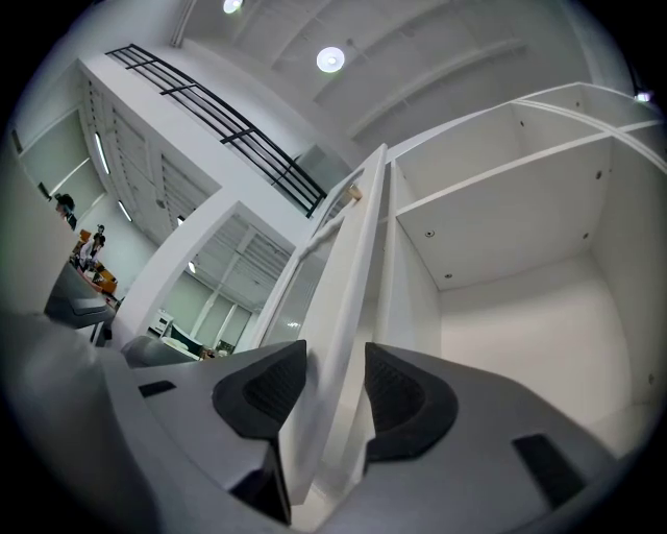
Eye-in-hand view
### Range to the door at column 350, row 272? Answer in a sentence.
The camera depth at the door at column 350, row 272 is 0.4 ft.

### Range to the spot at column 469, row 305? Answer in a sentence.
The camera depth at the spot at column 469, row 305 is 0.9 ft.

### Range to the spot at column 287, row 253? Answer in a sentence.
The camera depth at the spot at column 287, row 253 is 6.2 ft.

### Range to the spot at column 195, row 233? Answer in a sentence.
The camera depth at the spot at column 195, row 233 is 3.4 ft.

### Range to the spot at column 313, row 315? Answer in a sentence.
The camera depth at the spot at column 313, row 315 is 0.4 ft.

